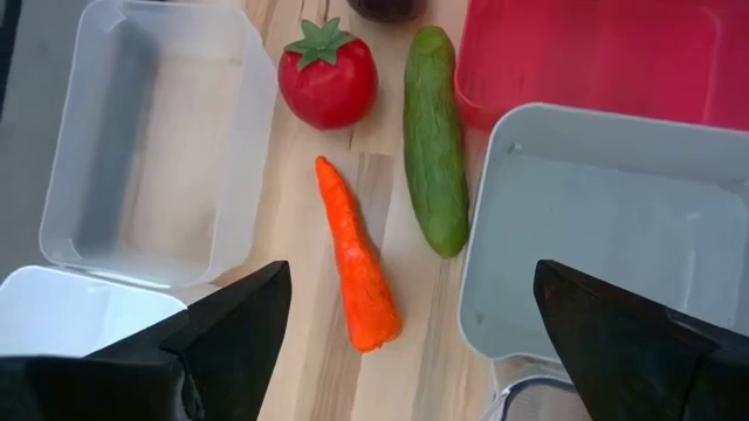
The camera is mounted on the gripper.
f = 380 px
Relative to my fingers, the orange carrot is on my left.
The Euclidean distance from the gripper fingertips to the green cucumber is 15.6 centimeters.
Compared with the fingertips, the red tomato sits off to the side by 4.2 centimeters left.
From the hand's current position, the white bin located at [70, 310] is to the left.
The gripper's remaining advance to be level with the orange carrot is 13.7 centimeters.
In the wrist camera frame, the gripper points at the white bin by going down.
